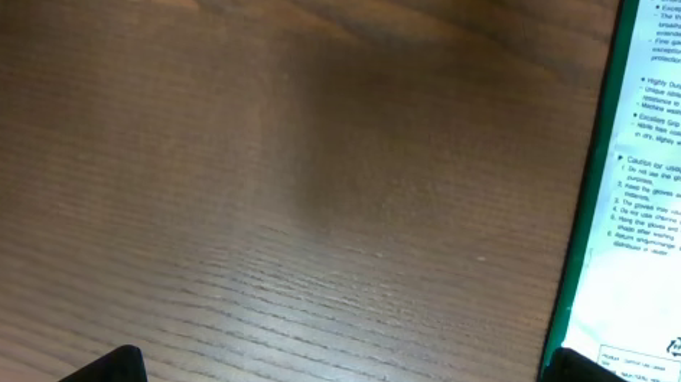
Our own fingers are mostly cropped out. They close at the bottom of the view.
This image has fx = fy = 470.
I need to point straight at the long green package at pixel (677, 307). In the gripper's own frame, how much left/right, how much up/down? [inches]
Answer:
Right: 5.5 in, down: 1.9 in.
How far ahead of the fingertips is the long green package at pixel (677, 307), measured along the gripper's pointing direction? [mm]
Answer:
About 83 mm.
